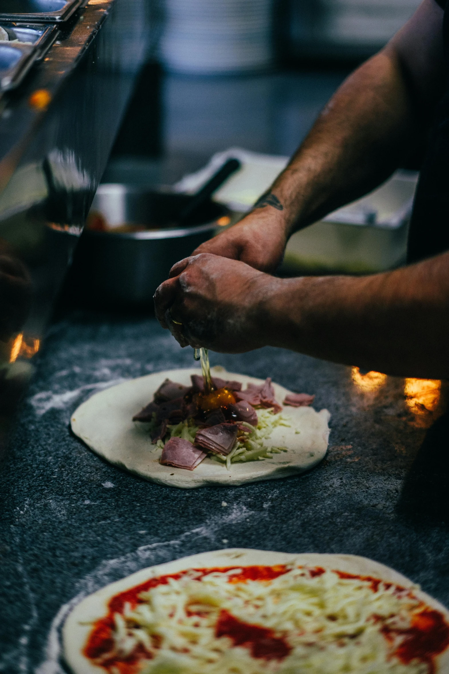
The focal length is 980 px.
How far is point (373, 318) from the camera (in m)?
0.855
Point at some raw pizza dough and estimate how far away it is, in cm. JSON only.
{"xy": [146, 463], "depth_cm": 103.0}
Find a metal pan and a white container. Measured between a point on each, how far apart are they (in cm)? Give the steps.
Metal pan: pixel (136, 250), depth ≈ 124.6 cm
White container: pixel (357, 233), depth ≈ 142.1 cm
Gap across the image ≈ 30.7 cm
Depth gap = 142.1 − 124.6 = 17.5 cm
Straight-line distance = √(gap across the image² + depth gap²) = √(30.7² + 17.5²) = 35.3 cm
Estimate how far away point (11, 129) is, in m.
0.815
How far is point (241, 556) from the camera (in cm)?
92.3
